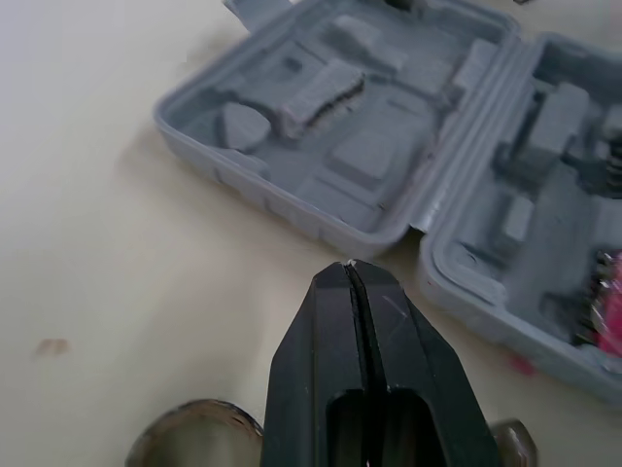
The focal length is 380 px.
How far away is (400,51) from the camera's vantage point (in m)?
0.204

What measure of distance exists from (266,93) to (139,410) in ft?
0.470

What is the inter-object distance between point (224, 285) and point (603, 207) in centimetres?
15.8

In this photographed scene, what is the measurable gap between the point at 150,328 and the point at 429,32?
213 mm

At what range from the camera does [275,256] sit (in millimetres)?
144

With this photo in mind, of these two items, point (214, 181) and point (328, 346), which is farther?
point (214, 181)

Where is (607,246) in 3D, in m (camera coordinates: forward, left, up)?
(0.150, -0.117, -0.005)

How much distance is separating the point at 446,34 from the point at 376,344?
0.718 feet

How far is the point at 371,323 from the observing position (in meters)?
0.068

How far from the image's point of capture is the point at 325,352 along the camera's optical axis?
0.062m

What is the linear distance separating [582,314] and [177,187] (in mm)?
163

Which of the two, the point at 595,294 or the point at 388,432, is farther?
the point at 595,294

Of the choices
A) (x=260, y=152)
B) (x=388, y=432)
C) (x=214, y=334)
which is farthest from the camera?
(x=260, y=152)

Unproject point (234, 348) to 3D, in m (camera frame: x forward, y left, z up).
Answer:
(0.127, 0.025, -0.038)

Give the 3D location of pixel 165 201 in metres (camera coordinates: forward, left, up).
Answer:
(0.155, 0.059, 0.013)

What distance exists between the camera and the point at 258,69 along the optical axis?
0.195 metres

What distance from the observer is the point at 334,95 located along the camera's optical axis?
0.182m

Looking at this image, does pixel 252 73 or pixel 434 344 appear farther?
pixel 252 73

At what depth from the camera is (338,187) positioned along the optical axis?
0.512ft

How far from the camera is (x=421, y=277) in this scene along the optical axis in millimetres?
141

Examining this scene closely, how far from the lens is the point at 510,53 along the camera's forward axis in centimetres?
21.6

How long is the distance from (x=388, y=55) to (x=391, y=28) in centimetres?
3.5

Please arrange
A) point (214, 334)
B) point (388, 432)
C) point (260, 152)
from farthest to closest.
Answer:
point (260, 152)
point (214, 334)
point (388, 432)
